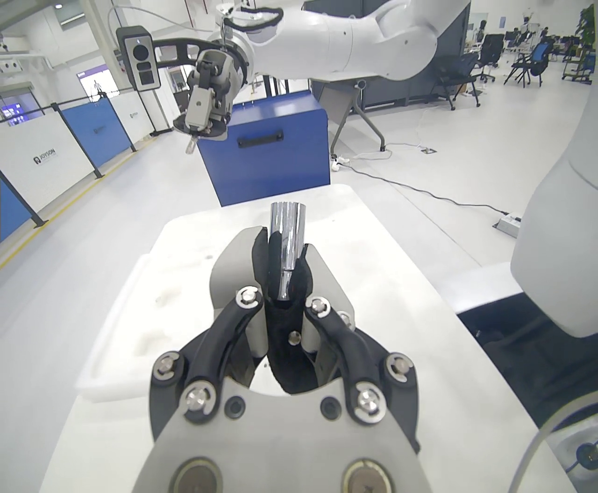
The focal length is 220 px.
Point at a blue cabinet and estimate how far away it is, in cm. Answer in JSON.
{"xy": [267, 149], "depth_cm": 69.3}
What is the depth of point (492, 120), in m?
2.703
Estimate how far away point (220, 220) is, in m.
0.666
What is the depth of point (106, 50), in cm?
401.3
